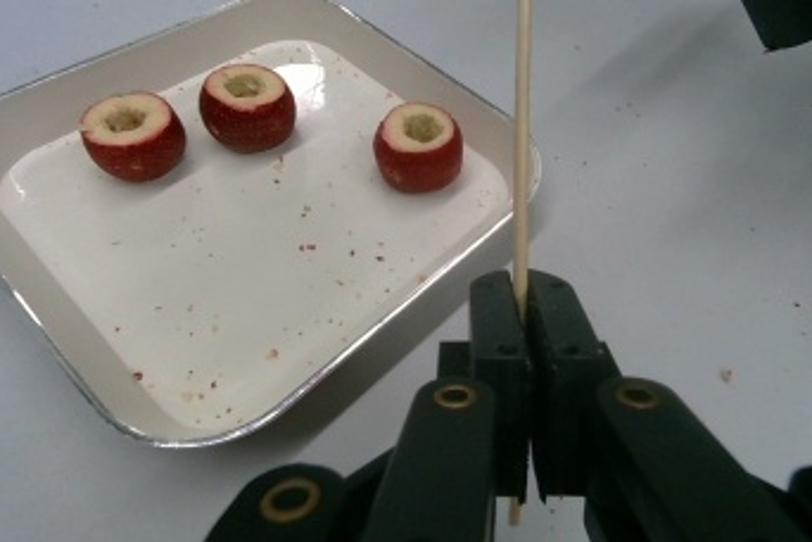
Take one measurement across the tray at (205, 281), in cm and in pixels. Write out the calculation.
True size ≈ 15.1 cm
Edges: (41, 325), (410, 53)
Apparent size = √((410 − 41)² + (325 − 53)²) = 458 px
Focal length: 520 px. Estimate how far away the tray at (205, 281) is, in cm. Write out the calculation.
Distance = focal length × true size ÷ apparent size = 520 × 15.1 ÷ 458 = 17.1 cm
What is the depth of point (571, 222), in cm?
18.7
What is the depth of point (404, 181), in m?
0.17
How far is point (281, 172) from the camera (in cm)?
18.2
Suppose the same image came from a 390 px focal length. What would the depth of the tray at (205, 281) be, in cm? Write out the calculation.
Distance = focal length × true size ÷ apparent size = 390 × 15.1 ÷ 458 = 12.9 cm
